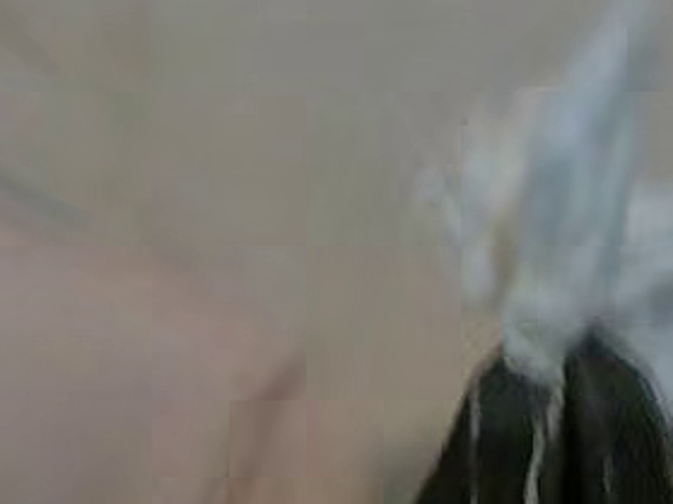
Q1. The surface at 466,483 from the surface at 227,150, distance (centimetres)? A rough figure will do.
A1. approx. 27 cm

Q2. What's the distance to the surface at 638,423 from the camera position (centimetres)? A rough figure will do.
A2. approx. 8 cm

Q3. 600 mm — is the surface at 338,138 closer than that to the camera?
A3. yes

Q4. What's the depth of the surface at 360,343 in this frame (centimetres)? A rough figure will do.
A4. approx. 28 cm

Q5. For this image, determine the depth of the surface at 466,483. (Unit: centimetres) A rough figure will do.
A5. approx. 8 cm

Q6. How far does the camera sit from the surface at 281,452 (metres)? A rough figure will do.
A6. approx. 0.25 m

